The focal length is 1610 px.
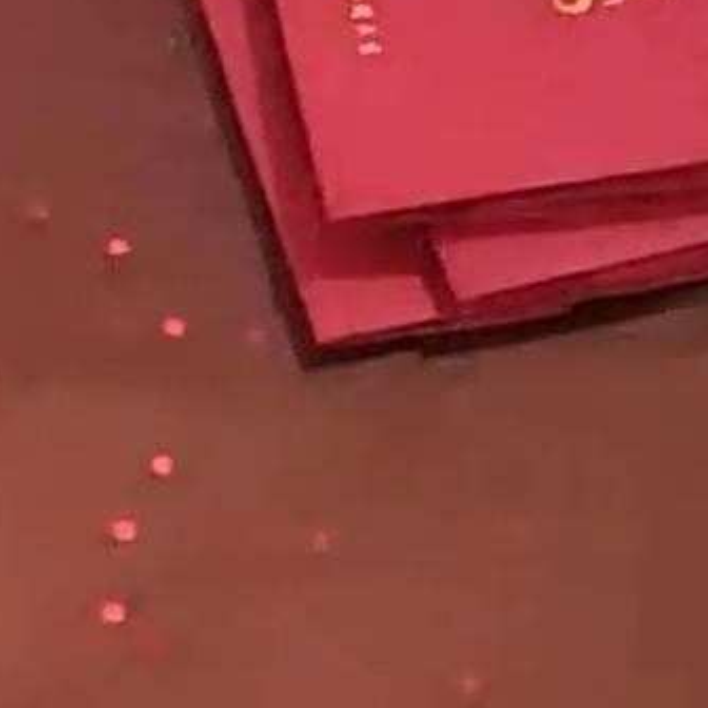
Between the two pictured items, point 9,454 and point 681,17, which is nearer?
point 9,454

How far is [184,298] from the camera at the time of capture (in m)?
0.40

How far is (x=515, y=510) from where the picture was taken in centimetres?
38.6

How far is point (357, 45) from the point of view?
420mm

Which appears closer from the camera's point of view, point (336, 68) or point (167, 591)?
point (167, 591)

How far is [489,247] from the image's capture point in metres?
0.40

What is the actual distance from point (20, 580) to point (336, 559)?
73mm

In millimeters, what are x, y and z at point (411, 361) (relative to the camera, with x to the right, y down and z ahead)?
(14, 2, 403)

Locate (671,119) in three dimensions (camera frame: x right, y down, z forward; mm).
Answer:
(78, -58, 402)

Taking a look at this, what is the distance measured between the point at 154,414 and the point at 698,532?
0.13 meters

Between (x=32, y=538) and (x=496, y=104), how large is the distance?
0.16m

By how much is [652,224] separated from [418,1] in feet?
0.29

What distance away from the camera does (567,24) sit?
427mm

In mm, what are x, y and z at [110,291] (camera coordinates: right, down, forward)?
(-61, -16, 402)

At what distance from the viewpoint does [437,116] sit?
1.333 feet

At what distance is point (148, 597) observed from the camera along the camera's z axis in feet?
1.19

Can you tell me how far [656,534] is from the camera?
0.39 metres

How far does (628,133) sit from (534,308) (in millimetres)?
49

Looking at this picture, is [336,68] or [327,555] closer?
[327,555]

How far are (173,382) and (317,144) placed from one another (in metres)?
0.07

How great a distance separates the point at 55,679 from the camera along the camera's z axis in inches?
13.90
